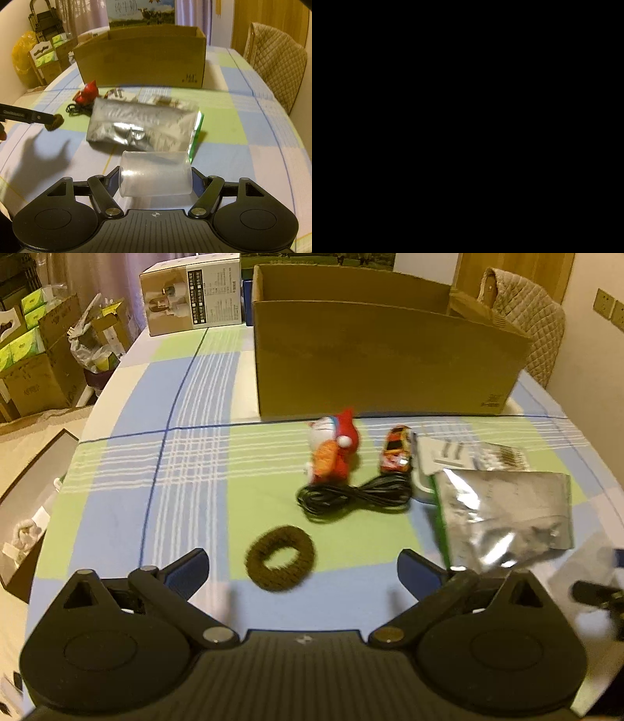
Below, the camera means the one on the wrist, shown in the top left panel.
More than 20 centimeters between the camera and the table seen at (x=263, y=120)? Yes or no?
Yes.
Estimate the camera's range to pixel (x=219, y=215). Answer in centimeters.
5 centimeters.
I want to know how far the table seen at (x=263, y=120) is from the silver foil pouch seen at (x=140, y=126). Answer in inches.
10 inches.
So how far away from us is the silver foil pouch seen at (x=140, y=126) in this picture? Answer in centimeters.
20 centimeters.
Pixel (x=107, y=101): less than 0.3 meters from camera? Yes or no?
Yes.
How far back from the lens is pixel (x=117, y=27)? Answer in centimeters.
47 centimeters.
